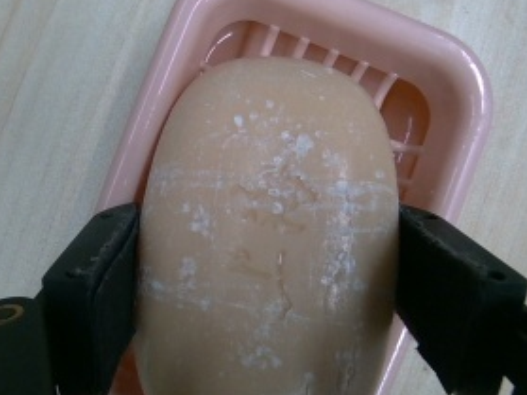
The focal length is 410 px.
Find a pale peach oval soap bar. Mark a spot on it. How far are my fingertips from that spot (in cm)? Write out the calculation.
Where the fingertips would meet: at (261, 233), depth ≈ 11.4 cm
Pale peach oval soap bar: at (269, 239), depth ≈ 7.5 cm
Ahead = object depth − fingertip depth = 7.5 − 11.4 = -3.9 cm
Right of the fingertips ≈ -0.2 cm
Down from the fingertips ≈ -0.1 cm
Total distance = √(ahead² + right² + down²) = √((-3.9)² + (-0.2)² + (-0.1)²) = 3.9 cm
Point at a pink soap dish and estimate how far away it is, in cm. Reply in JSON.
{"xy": [238, 17], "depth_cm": 11.3}
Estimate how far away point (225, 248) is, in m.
0.075
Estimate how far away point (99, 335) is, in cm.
6.8
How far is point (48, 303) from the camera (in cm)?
6.6
